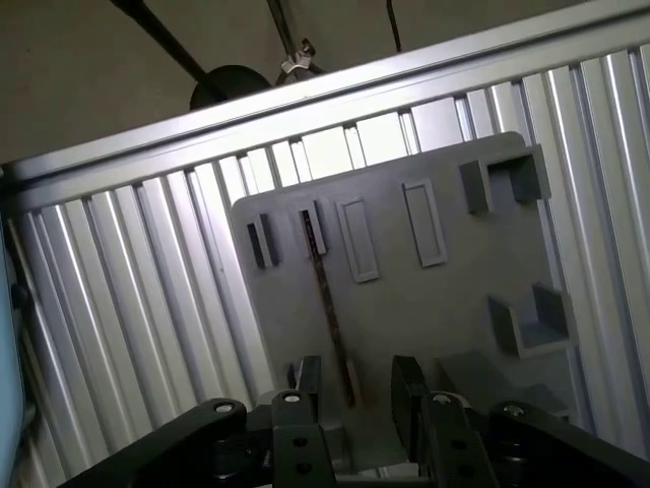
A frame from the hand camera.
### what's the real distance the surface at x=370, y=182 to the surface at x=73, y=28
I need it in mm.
Roughly 1140 mm.

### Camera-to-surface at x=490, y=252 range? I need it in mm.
The depth is 277 mm.

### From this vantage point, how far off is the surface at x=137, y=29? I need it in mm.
The camera is 1020 mm from the surface at x=137, y=29.

